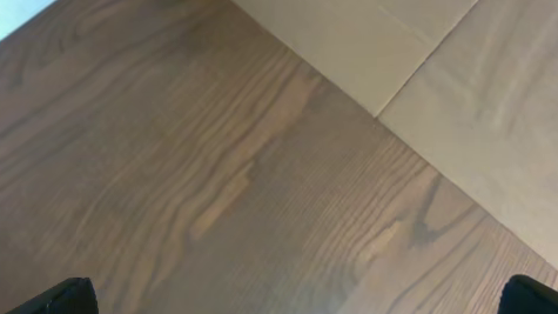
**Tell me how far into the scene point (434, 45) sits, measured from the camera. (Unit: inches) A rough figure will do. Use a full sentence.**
The z-distance from the camera to point (434, 45) is 14 in.

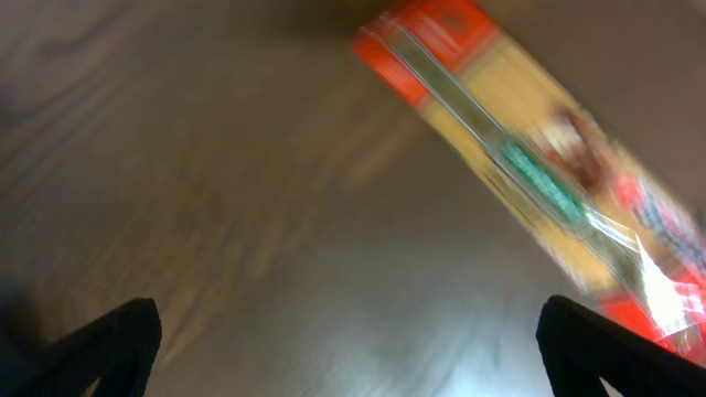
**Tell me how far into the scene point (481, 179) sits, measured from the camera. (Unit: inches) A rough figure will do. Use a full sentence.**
The z-distance from the camera to point (481, 179) is 11 in.

